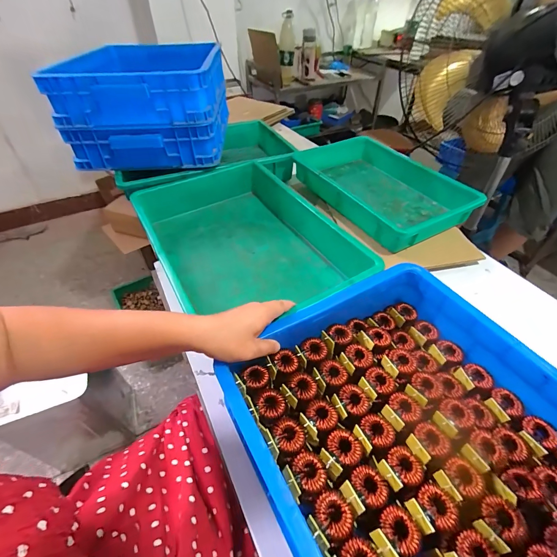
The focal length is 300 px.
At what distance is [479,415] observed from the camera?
1.139 feet

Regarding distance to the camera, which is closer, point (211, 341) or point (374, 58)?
point (211, 341)

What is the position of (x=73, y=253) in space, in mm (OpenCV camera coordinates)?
(-1108, -133, 1626)

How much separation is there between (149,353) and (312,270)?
12.86 inches

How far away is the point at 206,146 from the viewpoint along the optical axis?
0.645m

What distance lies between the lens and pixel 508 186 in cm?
111.9

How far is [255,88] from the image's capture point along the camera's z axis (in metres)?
1.859

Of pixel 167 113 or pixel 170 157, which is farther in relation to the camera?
pixel 170 157

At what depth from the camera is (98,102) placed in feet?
1.862

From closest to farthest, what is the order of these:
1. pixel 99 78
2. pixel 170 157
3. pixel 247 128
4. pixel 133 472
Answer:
pixel 133 472, pixel 99 78, pixel 170 157, pixel 247 128

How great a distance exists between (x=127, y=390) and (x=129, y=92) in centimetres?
96.7

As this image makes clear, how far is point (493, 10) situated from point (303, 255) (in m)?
0.658

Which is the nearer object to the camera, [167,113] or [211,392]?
[211,392]

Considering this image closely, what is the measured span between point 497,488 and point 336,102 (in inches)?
84.27

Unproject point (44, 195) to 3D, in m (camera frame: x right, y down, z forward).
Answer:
(-1.327, -0.470, 1.705)

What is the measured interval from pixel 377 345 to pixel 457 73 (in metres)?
0.716

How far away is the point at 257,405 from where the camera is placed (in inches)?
13.17

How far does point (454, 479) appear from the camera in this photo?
0.290m

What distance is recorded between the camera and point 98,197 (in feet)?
5.944

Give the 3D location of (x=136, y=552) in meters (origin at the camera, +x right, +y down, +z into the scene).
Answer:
(-0.151, 0.291, 0.320)

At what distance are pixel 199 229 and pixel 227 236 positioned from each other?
0.069 m

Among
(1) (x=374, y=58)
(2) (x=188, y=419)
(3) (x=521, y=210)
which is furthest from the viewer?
(1) (x=374, y=58)

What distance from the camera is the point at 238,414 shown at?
29.2 cm
